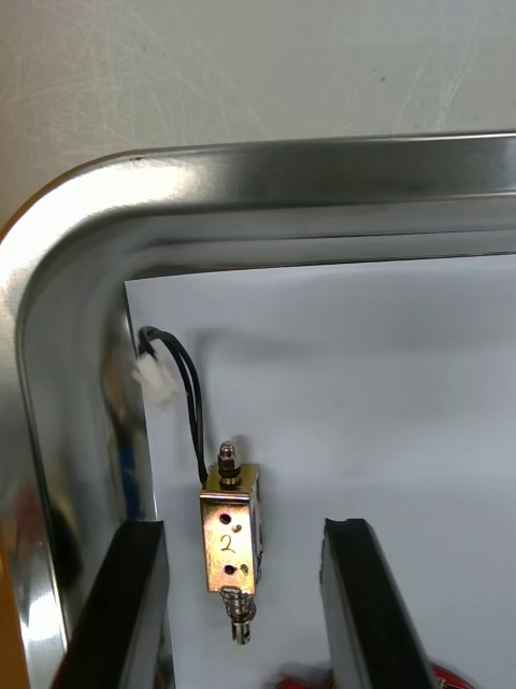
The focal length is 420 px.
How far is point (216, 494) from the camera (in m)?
0.106
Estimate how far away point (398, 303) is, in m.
0.113
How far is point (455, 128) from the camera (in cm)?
10.8
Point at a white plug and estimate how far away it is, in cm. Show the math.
Position in the image: (156, 381)
Endpoints: (140, 357), (170, 401)
Apparent span = √((170 − 140)² + (401 − 357)²) = 53 px
True span ≈ 1.5 cm
Distance from the camera = focal length × true span ÷ apparent span = 420 × 1.5 ÷ 53 = 11.9 cm
